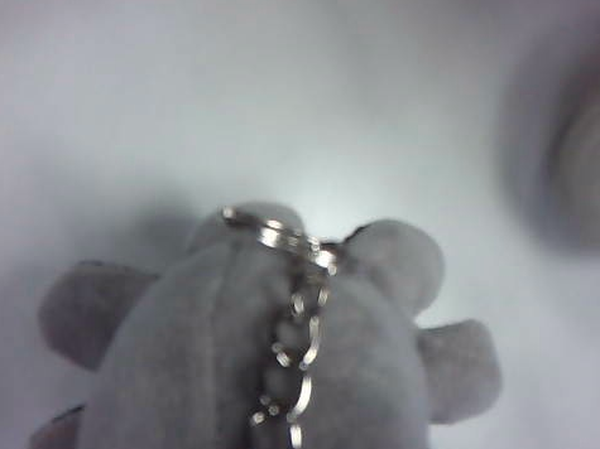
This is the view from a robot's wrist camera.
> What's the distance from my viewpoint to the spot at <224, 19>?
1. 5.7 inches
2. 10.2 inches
1.
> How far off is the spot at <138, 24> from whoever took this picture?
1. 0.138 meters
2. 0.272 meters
1.
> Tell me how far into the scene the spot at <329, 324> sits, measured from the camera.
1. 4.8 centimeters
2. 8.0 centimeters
2.
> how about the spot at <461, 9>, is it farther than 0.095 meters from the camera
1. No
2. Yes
2.
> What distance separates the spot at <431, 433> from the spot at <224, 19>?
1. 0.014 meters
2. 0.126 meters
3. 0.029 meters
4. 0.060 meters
2.
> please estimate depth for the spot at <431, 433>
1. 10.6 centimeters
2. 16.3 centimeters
2.
